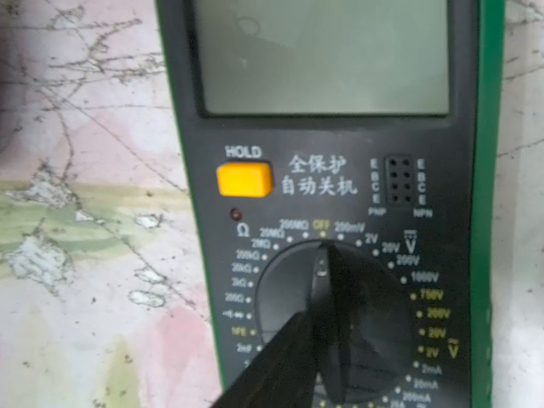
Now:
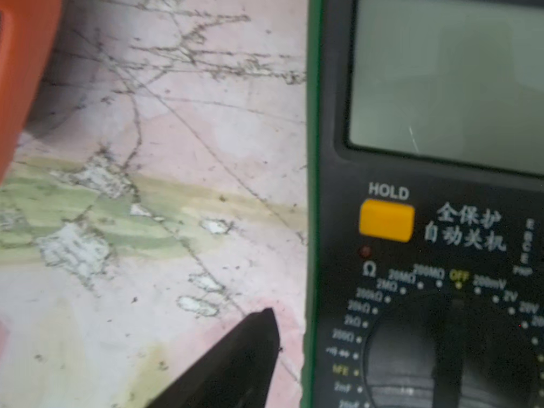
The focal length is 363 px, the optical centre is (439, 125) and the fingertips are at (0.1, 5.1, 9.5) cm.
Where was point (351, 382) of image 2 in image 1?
[250, 342]
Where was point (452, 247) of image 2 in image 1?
[309, 197]
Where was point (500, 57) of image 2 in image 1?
[321, 6]
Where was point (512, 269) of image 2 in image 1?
[367, 211]
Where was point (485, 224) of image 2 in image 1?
[333, 170]
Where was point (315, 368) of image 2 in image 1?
[217, 333]
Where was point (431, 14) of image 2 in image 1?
out of view
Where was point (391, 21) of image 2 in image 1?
out of view
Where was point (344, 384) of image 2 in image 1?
[245, 345]
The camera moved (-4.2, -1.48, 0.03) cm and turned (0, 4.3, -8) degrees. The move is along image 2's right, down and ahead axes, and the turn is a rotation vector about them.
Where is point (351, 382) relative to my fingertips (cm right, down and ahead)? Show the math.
In image 1: (250, 342)
Lens distortion: small
With the camera's turn undone = (250, 342) rotated by (0, -4.3, 8) degrees = (184, 320)
Parallax in x = 184 - 351 = -167 px
Pixels from centre = 184 - 439 = -255 px
Depth = (focal length · move right - pixels from centre · move ahead) / parallax = (363 · (-4.2) - (-255) · 0.03) / (-167) = (-1524.6 - (-7.65)) / (-167) = -1516.95 / (-167) = 9.1 cm
Right of the camera ≈ -2.2 cm
Down from the camera ≈ 6.0 cm
Offset = (right, down, depth) - fingertips = (-2.2, 6.0, 9.1) - (0.1, 5.1, 9.5) = (-2.3, 0.9, -0.4) cm
Would closing now pinch that exact spot? maybe
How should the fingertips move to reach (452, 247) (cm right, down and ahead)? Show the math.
In image 1: (309, 197)
Lens distortion: small
With the camera's turn undone = (309, 197) rotated by (0, -4.3, 8) degrees = (268, 178)
Parallax in x = 268 - 452 = -184 px
Pixels from centre = 268 - 439 = -171 px
Depth = (focal length · move right - pixels from centre · move ahead) / parallax = (363 · (-4.2) - (-171) · 0.03) / (-184) = (-1524.6 - (-5.13)) / (-184) = -1519.47 / (-184) = 8.3 cm
Right of the camera ≈ 0.3 cm
Down from the camera ≈ 2.6 cm
Offset = (right, down, depth) - fingertips = (0.3, 2.6, 8.3) - (0.1, 5.1, 9.5) = (0.2, -2.5, -1.2) cm
Would closing now pinch that exact spot? no
